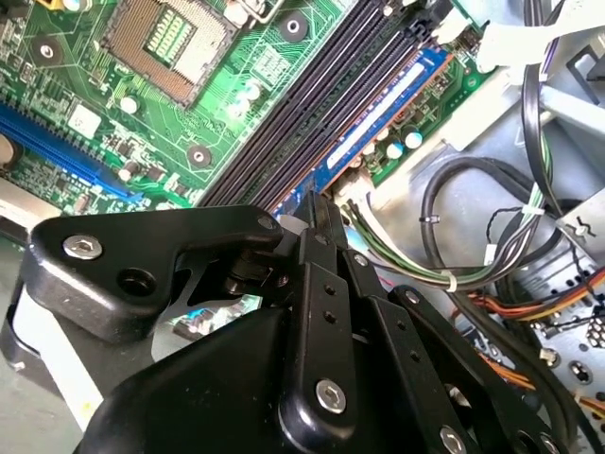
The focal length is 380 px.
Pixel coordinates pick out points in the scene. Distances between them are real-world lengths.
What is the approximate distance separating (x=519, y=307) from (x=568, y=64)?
0.389 feet

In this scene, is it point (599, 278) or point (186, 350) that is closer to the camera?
point (186, 350)

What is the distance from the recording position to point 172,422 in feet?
0.17

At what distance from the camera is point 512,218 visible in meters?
0.19

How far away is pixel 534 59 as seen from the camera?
13.6 centimetres

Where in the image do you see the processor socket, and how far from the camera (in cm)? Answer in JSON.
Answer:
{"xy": [166, 39], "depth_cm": 15.6}

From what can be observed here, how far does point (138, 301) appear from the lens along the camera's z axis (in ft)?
0.22

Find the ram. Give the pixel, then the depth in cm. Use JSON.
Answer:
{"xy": [378, 118], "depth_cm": 14.7}

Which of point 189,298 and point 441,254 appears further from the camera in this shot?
point 441,254

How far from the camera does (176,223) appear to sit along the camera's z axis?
90 mm

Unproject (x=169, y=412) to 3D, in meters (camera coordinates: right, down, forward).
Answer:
(-0.019, 0.027, 0.054)

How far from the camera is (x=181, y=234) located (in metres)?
0.09

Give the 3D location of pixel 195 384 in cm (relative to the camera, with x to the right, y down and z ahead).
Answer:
(-1.7, 2.6, 6.0)

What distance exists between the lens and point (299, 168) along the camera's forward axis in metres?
0.18

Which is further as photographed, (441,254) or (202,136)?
(441,254)

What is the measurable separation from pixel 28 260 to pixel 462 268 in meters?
0.17

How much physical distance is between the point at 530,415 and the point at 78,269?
102mm

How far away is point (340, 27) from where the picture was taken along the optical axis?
15.1 cm

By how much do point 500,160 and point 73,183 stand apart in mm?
228
